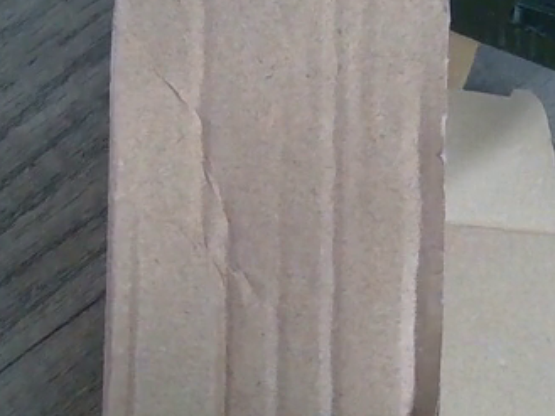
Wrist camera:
The distance from the surface at 134,362 to the surface at 476,415 is 14.9 cm.
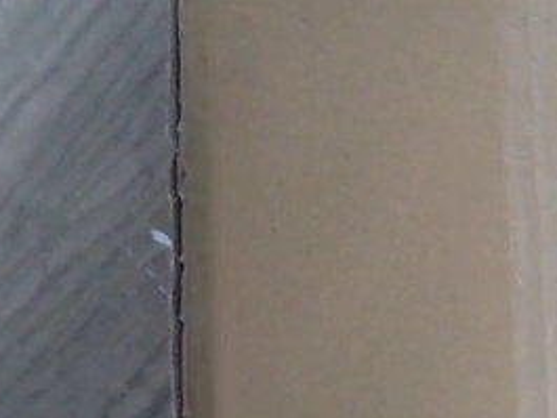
The distance from the surface at 366,185 to the surface at 461,360 is 4.6 cm.
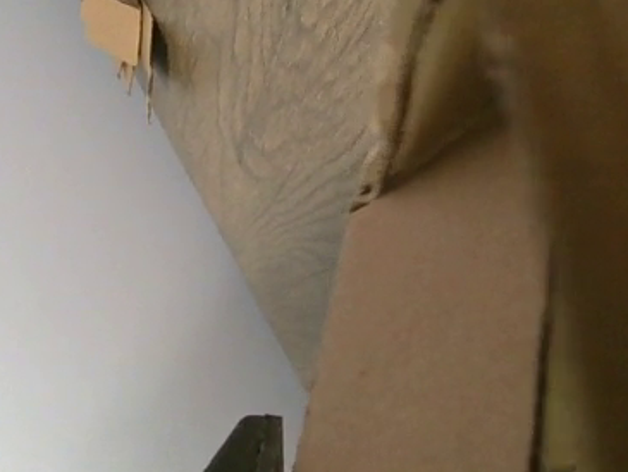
The distance from the surface at 114,166 to the surface at 62,453 is 30.1 cm.
